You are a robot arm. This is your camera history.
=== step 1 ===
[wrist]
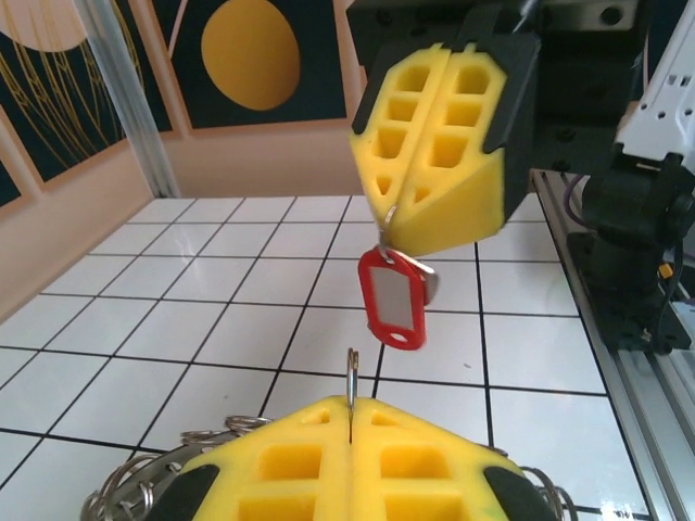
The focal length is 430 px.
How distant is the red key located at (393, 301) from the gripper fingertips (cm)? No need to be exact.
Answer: 5
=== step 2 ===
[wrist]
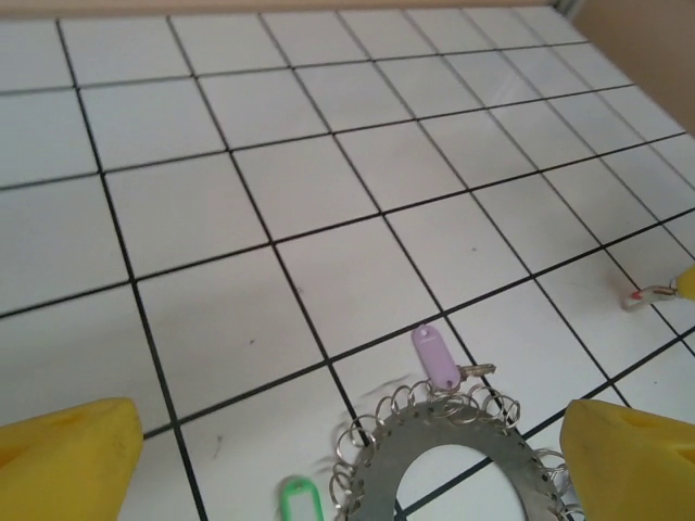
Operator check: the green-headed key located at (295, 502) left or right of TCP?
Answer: left
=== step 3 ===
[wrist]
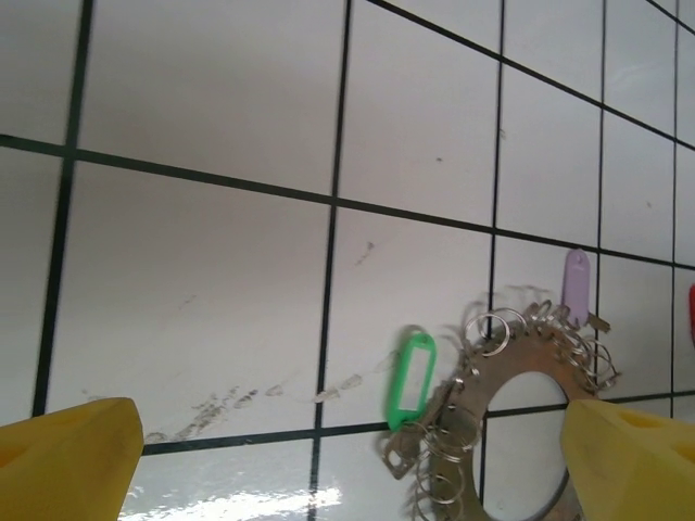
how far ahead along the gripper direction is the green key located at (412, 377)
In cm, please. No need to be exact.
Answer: 9
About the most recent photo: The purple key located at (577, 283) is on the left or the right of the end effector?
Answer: right
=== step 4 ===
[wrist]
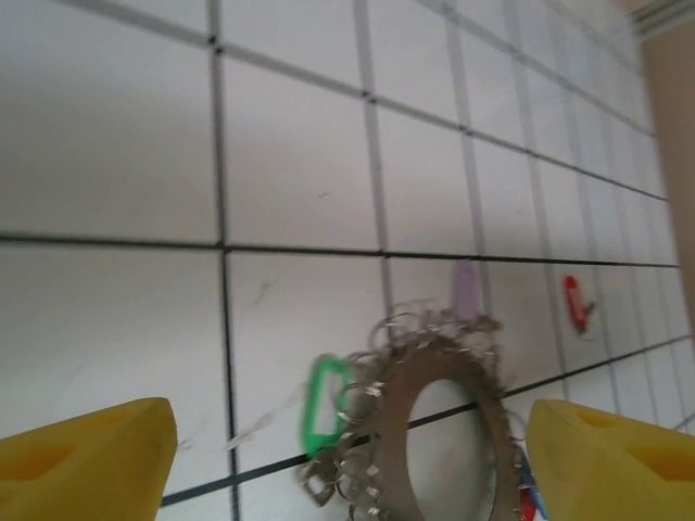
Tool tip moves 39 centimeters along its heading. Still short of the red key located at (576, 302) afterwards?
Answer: no
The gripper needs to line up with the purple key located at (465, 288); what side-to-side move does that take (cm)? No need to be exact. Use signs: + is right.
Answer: 8
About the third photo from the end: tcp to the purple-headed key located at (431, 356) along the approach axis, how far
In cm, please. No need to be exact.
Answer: 17
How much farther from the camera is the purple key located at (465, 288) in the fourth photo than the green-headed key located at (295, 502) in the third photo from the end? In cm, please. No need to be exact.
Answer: 6
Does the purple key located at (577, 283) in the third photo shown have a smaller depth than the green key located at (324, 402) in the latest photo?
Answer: no
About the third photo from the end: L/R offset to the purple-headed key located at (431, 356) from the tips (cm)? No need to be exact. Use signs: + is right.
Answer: 6
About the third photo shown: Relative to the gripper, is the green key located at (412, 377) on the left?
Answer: no
